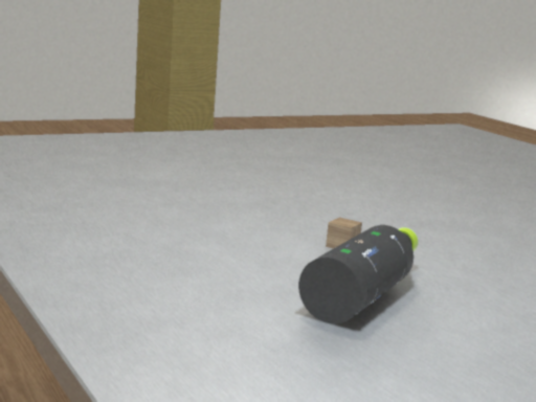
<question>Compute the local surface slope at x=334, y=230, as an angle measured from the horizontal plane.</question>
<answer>About 89°.</answer>
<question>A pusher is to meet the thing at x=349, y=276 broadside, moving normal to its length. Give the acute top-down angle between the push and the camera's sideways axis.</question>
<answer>About 28°.</answer>
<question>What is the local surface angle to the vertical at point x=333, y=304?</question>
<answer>About 0°.</answer>
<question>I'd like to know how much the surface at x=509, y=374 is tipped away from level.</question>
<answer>About 0°.</answer>
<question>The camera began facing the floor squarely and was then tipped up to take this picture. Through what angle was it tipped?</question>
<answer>About 75°.</answer>
